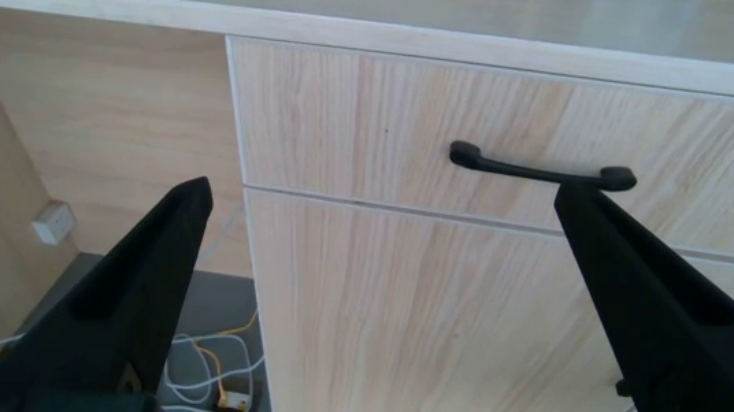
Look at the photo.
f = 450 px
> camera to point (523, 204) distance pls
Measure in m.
Estimated at 0.354 m.
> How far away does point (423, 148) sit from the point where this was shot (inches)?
Point (423, 148) sits about 13.0 in away.
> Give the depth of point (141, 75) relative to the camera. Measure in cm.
Its depth is about 92.2 cm.
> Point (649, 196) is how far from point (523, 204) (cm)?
8.6 cm or so.
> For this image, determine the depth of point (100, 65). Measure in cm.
About 91.7 cm from the camera.
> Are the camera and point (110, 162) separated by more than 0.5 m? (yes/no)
Yes.
